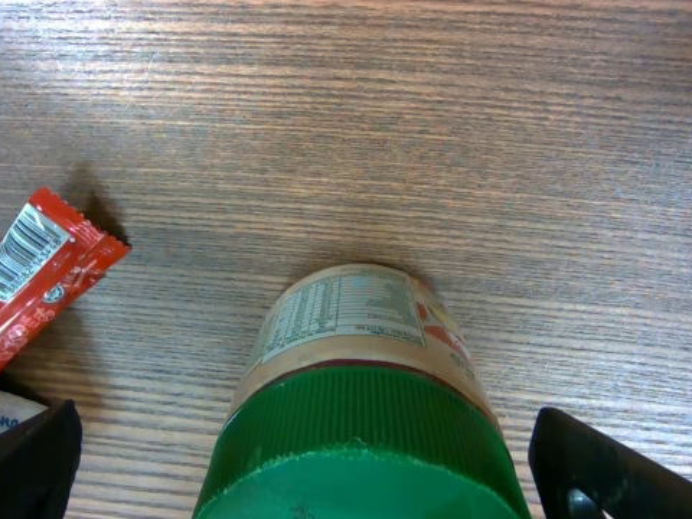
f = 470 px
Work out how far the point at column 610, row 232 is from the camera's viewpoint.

14.7 centimetres

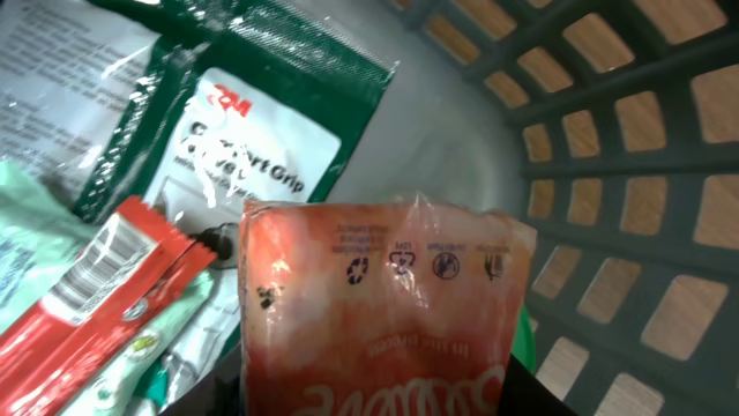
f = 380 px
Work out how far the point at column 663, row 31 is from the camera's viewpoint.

9.7 centimetres

